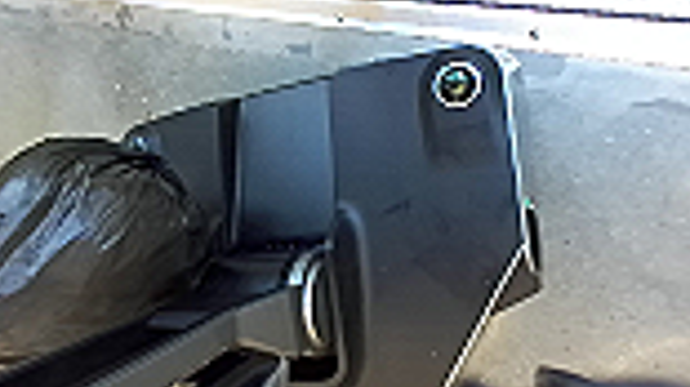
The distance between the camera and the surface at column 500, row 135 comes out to 46.0 centimeters.
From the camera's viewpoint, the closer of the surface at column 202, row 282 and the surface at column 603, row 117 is the surface at column 202, row 282.
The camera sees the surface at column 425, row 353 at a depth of 48.0 centimeters.
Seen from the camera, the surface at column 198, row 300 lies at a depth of 47.2 centimeters.
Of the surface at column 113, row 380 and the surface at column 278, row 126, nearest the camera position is the surface at column 113, row 380.
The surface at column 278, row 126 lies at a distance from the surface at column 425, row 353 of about 40.9 centimeters.
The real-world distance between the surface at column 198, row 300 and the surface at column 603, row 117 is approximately 67.1 centimeters.
